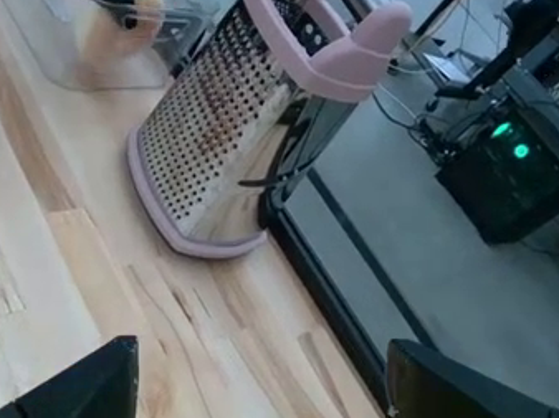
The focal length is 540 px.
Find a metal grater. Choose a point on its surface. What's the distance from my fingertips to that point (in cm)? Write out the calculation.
Where the fingertips would meet: pixel (266, 361), depth ≈ 10.9 cm
Metal grater: pixel (237, 118), depth ≈ 39.7 cm
Ahead = object depth - fingertip depth = 39.7 - 10.9 = 28.8 cm
Right of the fingertips ≈ 0.7 cm
Down from the fingertips ≈ -13.1 cm
Straight-line distance = √(ahead² + right² + down²) = √(28.8² + 0.7² + (-13.1)²) = 31.6 cm
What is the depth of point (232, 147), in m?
0.407
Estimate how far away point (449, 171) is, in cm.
284.6
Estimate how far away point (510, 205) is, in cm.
261.2
